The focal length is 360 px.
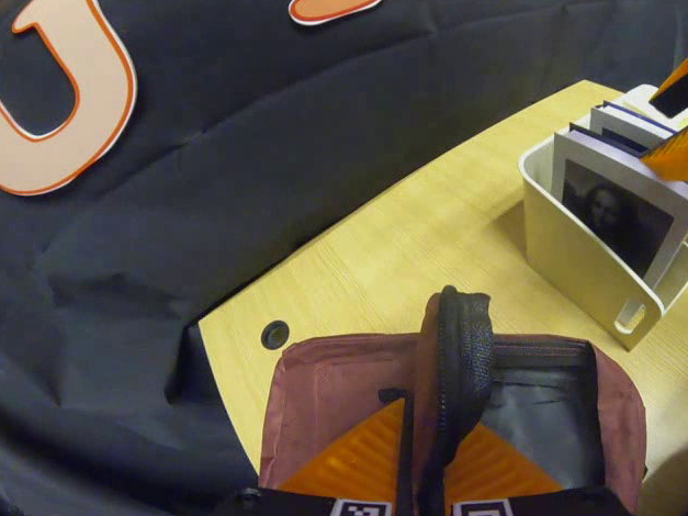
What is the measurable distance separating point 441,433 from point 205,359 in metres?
0.611

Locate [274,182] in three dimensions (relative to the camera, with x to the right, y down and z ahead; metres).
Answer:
(-0.104, -0.123, 0.498)

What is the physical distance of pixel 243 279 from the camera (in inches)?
25.05

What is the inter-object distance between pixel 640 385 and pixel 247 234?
0.616 m

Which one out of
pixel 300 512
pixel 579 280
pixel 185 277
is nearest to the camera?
pixel 300 512

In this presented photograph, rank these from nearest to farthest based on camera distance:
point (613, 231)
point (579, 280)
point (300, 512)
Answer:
point (300, 512)
point (613, 231)
point (579, 280)

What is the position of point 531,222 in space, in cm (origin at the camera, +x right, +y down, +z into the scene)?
(22.9, -5.2, 38.5)

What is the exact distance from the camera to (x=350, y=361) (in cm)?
37.3

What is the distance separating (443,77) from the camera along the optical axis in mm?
468

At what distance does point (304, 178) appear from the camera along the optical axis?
1.707 feet

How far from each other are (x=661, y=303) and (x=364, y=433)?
0.318 metres

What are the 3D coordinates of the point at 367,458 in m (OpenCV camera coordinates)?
(0.004, 0.071, 0.094)

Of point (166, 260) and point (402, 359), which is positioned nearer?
point (402, 359)

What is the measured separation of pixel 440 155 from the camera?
0.658 meters

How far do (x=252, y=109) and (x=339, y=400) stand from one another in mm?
392

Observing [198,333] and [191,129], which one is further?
[198,333]

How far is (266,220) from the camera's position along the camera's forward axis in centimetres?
54.8

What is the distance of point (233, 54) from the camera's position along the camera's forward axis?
1.032 ft

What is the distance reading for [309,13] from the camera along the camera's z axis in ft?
0.986

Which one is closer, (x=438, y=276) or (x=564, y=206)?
(x=564, y=206)

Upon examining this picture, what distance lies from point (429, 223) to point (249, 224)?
0.297 metres

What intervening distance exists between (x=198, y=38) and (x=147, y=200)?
241 millimetres

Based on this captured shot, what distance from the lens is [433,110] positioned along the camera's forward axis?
0.528 metres
